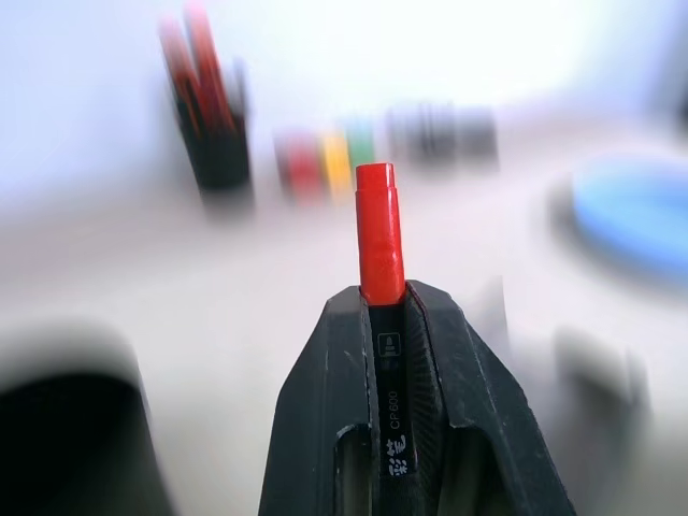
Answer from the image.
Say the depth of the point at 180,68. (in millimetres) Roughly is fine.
463 mm.
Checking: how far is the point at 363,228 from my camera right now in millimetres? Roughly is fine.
99 mm.
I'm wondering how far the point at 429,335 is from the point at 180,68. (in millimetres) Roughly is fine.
490 mm.
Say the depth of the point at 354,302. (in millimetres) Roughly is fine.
88 mm.
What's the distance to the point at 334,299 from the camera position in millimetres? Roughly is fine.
91 mm.
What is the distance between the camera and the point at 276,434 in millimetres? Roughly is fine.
61 mm.
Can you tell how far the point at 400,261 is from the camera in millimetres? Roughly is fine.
96 mm.
